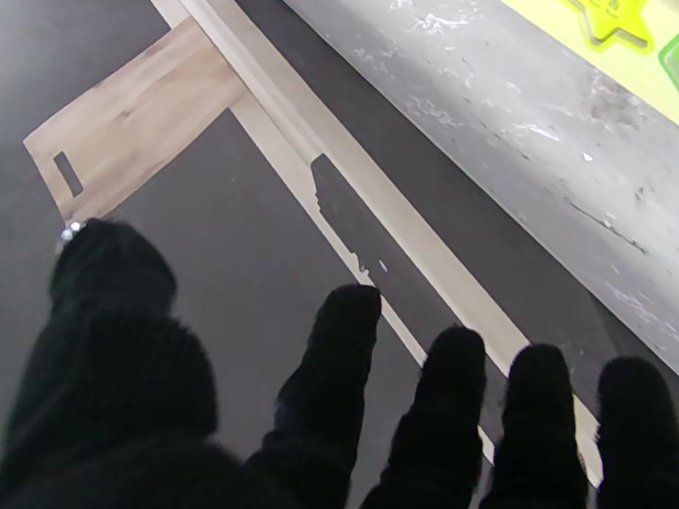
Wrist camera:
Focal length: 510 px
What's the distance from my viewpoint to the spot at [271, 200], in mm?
617
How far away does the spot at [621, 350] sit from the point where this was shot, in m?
0.451
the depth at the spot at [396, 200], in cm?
56.5
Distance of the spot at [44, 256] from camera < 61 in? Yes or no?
Yes.
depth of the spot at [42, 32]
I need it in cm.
77.9
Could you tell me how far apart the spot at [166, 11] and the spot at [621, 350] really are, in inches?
28.8
